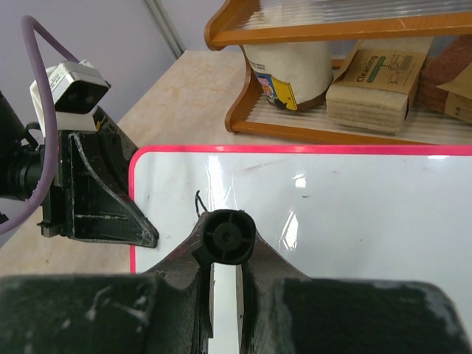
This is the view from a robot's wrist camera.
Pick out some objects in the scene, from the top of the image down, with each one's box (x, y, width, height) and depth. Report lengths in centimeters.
1. wooden shelf rack: [205, 0, 267, 145]; 35.8 cm
2. brown scrub sponge: [417, 35, 55, 78]; 34.6 cm
3. beige cleaning sponge pack: [326, 38, 108, 95]; 36.7 cm

